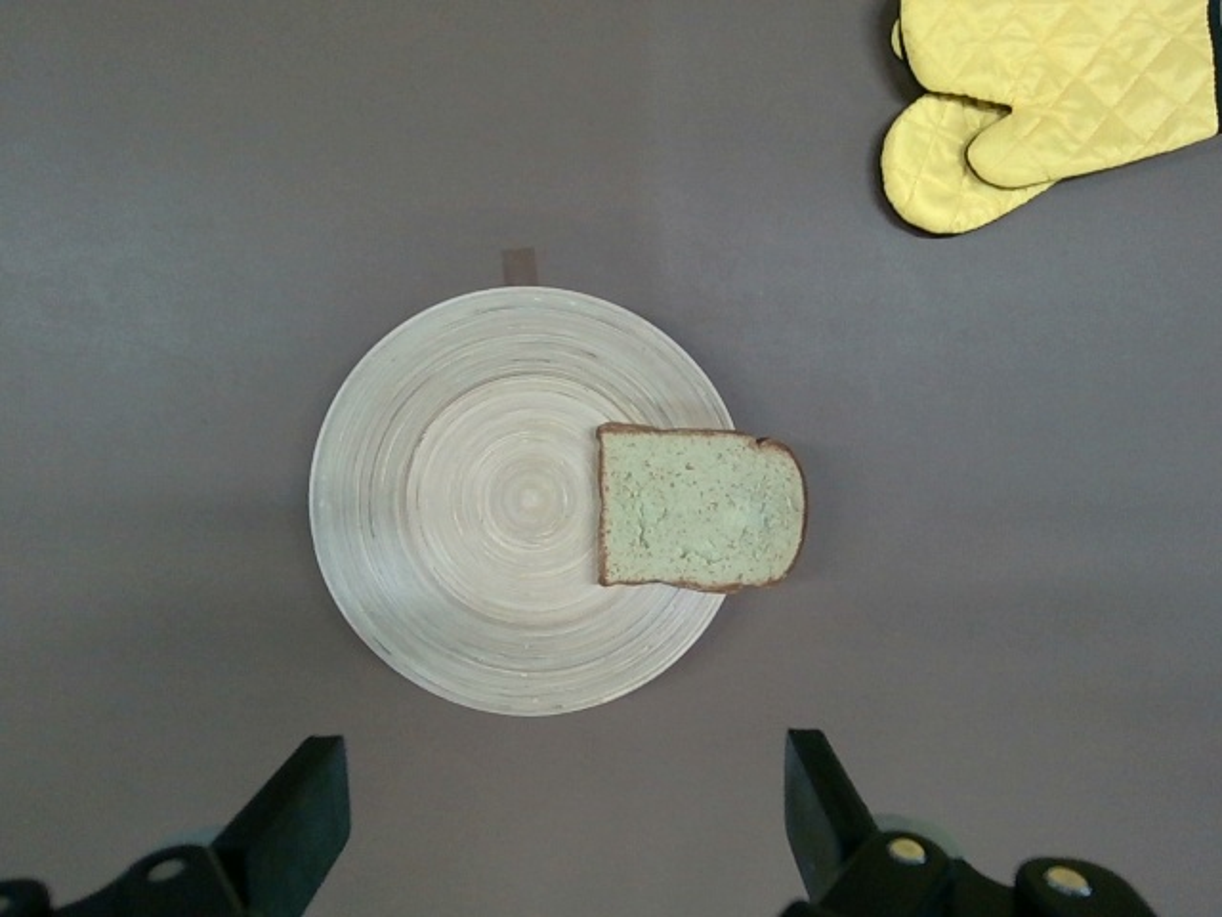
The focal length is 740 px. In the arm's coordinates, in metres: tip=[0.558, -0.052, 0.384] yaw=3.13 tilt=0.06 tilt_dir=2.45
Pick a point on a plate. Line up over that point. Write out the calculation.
Plate: at (455, 453)
Where the gripper would land: (580, 487)
Gap right in the image ≈ -0.090 m
Gap up in the image ≈ 0.027 m
Image right, in the arm's axes = (cos(yaw), sin(yaw)) = (cos(3.13), sin(3.13)) = (-1.000, 0.012)
Image up, in the arm's axes = (-sin(yaw), cos(yaw)) = (-0.012, -1.000)
Move = gap right × image right + gap up × image up = -0.090 × (-1.000, 0.012) + 0.027 × (-0.012, -1.000) = (0.090, -0.028) m
New position = tip + move = (0.558, -0.052) + (0.090, -0.028) = (0.648, -0.080) m
Distance to move = √(0.090² + (-0.028)²) = 0.094 m
Lined up already (within 0.02 m)? 0.094 ≥ 0.02, so no
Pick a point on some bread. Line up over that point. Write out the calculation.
Bread: at (701, 514)
Where the gripper would land: (580, 487)
Gap right in the image ≈ 0.082 m
Gap up in the image ≈ -0.014 m
Image right, in the arm's axes = (cos(yaw), sin(yaw)) = (cos(3.13), sin(3.13)) = (-1.000, 0.012)
Image up, in the arm's axes = (-sin(yaw), cos(yaw)) = (-0.012, -1.000)
Move = gap right × image right + gap up × image up = 0.082 × (-1.000, 0.012) + (-0.014) × (-0.012, -1.000) = (-0.082, 0.015) m
New position = tip + move = (0.558, -0.052) + (-0.082, 0.015) = (0.476, -0.037) m
Distance to move = √((-0.082)² + 0.015²) = 0.083 m
Lined up already (within 0.02 m)? 0.083 ≥ 0.02, so no
